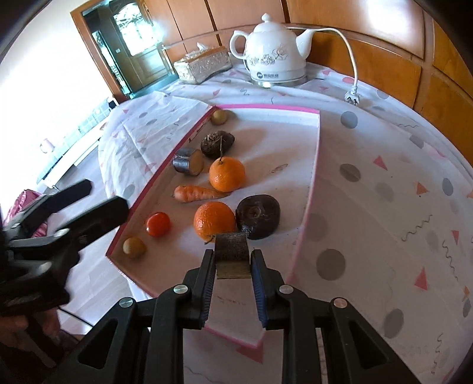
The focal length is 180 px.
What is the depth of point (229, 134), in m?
0.24
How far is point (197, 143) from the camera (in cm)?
28.1
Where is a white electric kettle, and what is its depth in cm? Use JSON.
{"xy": [275, 55], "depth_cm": 28.9}
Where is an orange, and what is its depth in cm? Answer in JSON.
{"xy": [227, 176], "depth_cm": 19.1}
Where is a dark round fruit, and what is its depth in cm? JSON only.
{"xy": [258, 212], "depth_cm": 16.3}
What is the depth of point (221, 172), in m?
0.19
